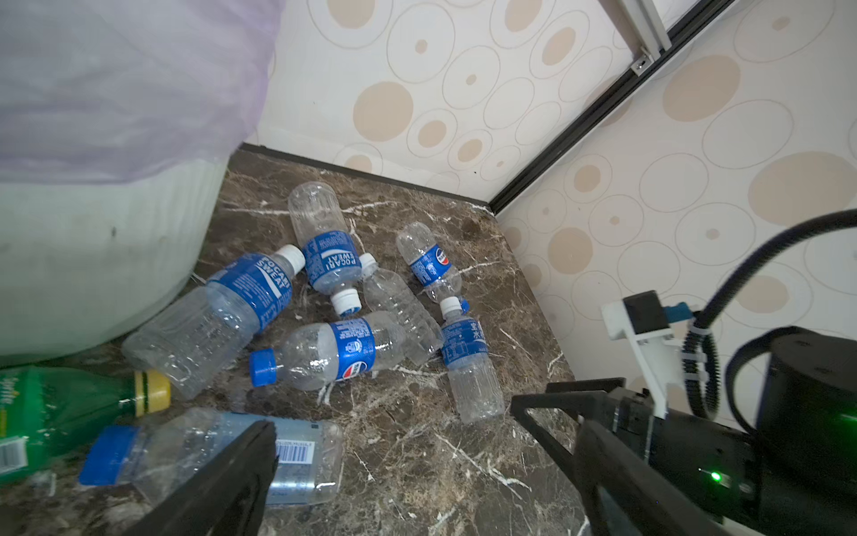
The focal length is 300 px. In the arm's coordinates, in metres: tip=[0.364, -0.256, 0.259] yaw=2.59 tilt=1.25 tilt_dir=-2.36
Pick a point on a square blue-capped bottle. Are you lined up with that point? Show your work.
Square blue-capped bottle: pixel (306, 454)
Going straight down, the gripper lands at: (249, 505)
Error right in the image ≈ 0.022 m
Error up in the image ≈ 0.028 m
Image right, in the arm's axes = (cos(yaw), sin(yaw)) = (cos(2.59), sin(2.59)) = (-0.852, 0.524)
Image up, in the arm's axes = (-sin(yaw), cos(yaw)) = (-0.524, -0.852)
Move = error right × image right + error up × image up = 0.022 × (-0.852, 0.524) + 0.028 × (-0.524, -0.852) = (-0.033, -0.012) m
Target = tip + move = (0.364, -0.256) + (-0.033, -0.012) = (0.331, -0.268) m
Distance to move = √((-0.033)² + (-0.012)²) = 0.035 m
Lined up (within 0.02 m)? 0.035 ≥ 0.02, so no
